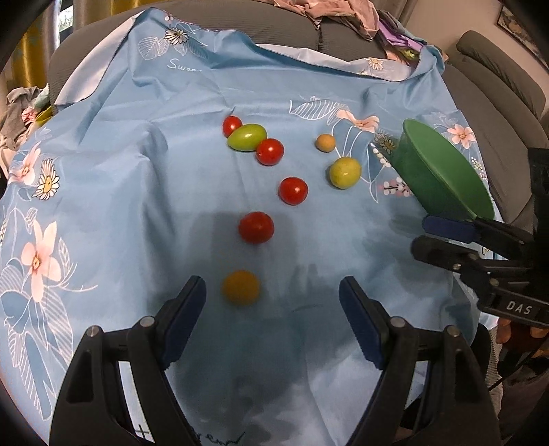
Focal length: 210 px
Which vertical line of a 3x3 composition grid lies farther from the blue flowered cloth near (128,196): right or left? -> Right.
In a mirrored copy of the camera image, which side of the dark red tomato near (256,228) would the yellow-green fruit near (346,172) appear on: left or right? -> Left.
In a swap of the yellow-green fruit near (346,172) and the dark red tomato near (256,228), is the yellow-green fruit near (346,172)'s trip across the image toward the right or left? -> Left.
